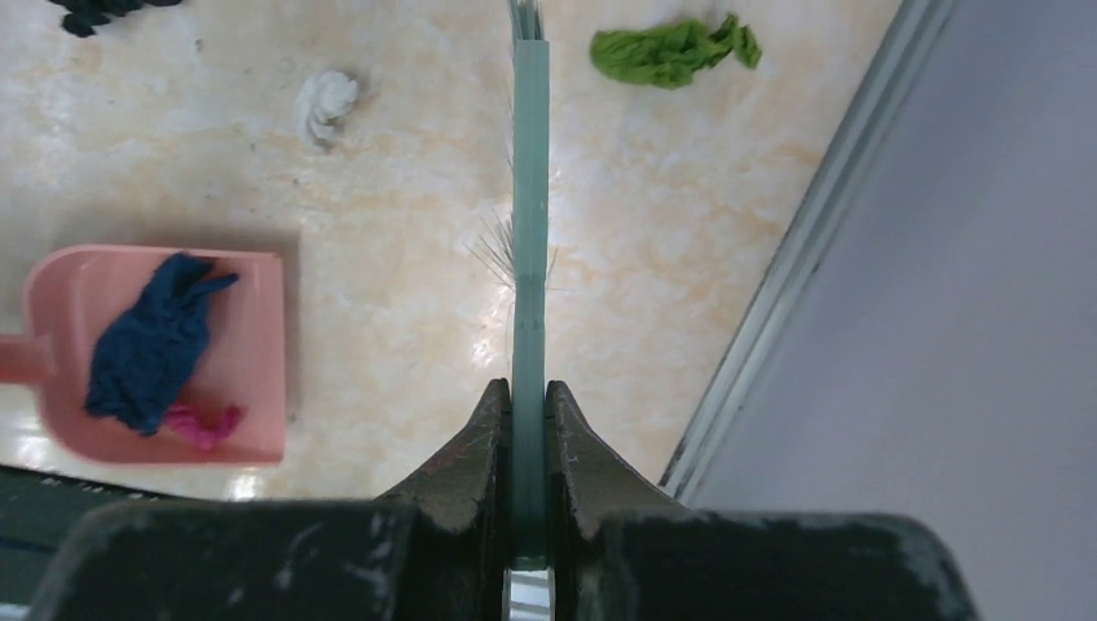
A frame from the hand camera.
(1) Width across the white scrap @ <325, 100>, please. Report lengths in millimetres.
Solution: 26 millimetres
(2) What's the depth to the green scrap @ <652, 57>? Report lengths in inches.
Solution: 12.8 inches
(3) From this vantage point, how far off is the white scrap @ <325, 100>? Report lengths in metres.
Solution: 0.303 metres
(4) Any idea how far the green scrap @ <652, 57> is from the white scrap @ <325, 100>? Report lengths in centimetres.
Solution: 18.7 centimetres
